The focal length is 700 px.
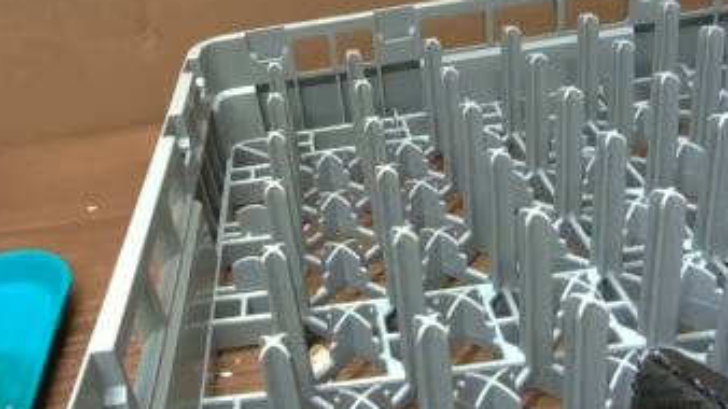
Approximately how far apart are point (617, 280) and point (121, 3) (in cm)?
44.3

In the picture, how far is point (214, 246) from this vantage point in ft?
1.408

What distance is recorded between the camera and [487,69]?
0.538 meters

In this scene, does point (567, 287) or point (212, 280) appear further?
point (212, 280)

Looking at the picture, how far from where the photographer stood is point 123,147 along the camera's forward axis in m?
0.602

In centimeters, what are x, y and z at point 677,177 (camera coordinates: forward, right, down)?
(40.6, 17.3, -1.6)

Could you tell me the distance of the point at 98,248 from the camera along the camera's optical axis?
47.1 cm

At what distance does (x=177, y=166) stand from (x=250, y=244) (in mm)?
100

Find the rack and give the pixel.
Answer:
[584,280]

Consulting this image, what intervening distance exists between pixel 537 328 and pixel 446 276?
94mm

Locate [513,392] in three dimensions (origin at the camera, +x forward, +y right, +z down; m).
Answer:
(0.305, 0.061, 0.077)

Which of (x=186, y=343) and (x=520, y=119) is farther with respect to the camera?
(x=520, y=119)

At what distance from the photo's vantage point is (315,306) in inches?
15.52

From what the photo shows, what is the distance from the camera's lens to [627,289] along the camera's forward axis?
373mm

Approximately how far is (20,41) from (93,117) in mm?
93

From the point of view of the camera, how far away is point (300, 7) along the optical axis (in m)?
0.585

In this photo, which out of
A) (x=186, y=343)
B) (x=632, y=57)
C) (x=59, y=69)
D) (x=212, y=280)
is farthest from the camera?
(x=59, y=69)

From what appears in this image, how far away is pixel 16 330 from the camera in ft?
1.321
